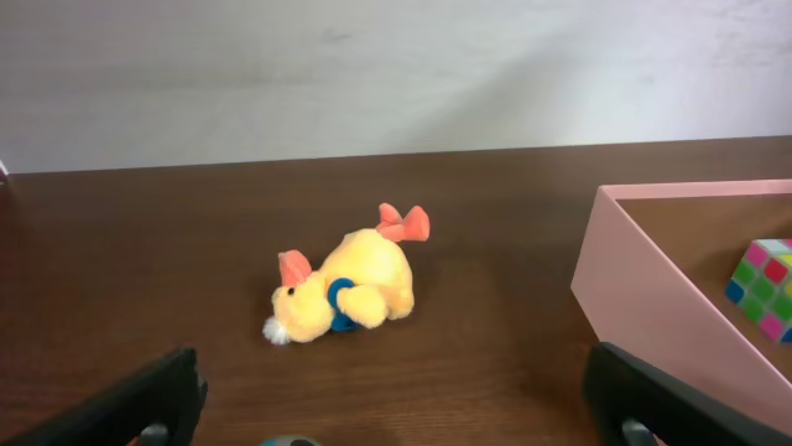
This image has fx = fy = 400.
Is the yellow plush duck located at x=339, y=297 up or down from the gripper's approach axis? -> down
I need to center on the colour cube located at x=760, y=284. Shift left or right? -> right
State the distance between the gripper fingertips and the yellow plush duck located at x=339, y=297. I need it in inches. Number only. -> 8.1
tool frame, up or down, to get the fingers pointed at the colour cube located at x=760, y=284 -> down
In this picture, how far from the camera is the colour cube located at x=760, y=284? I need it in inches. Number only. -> 12.2
